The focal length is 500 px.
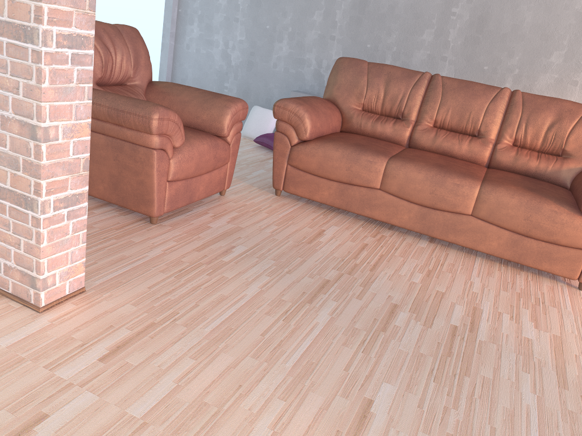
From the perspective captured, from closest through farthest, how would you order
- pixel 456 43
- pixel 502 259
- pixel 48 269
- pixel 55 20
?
pixel 55 20 < pixel 48 269 < pixel 502 259 < pixel 456 43

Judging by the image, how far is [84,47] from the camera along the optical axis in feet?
5.22

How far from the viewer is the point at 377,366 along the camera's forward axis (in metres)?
1.81

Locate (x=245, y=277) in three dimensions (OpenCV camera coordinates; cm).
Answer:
(-20, 27, 226)

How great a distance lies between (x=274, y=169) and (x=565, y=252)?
1.81 metres

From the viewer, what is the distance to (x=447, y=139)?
3.46 m

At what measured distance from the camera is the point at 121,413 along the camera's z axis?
139 centimetres

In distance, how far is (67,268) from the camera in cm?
181

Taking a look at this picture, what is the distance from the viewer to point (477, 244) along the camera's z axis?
9.74ft

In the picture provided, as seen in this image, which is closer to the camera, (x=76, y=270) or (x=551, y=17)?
(x=76, y=270)

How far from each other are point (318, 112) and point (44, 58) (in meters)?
2.15

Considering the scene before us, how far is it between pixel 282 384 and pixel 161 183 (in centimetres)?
132

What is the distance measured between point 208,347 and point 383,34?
12.1 ft

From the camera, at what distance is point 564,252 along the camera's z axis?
2.79 m

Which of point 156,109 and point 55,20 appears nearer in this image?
point 55,20

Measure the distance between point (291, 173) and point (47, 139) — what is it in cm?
194

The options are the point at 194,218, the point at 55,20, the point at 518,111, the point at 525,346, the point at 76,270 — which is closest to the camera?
the point at 55,20

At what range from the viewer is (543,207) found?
277 cm

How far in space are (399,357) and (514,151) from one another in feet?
6.75

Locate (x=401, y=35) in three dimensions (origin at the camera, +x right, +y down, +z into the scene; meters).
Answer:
(0.99, -1.63, 4.50)

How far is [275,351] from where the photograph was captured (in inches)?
70.1

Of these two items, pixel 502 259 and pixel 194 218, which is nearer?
pixel 194 218

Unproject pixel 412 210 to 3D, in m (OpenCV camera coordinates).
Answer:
(0.74, -0.04, 3.08)
